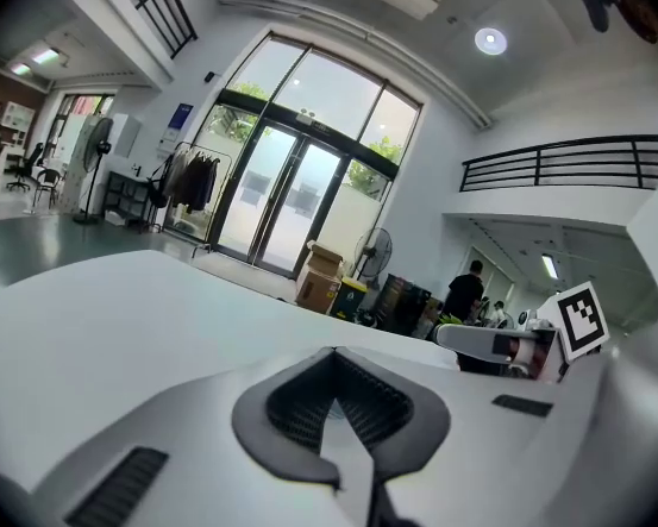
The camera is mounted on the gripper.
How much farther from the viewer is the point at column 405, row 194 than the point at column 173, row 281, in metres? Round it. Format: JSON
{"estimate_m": 2.6}
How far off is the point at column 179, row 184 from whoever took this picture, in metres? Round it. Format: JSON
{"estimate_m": 2.0}
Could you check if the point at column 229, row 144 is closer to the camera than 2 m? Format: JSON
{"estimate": false}
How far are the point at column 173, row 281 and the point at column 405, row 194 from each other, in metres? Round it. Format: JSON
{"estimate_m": 3.3}
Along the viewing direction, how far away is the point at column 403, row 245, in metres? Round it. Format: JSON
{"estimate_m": 3.1}
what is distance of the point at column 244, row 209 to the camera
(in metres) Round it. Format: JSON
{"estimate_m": 2.8}
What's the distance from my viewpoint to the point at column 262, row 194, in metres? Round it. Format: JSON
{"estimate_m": 2.8}
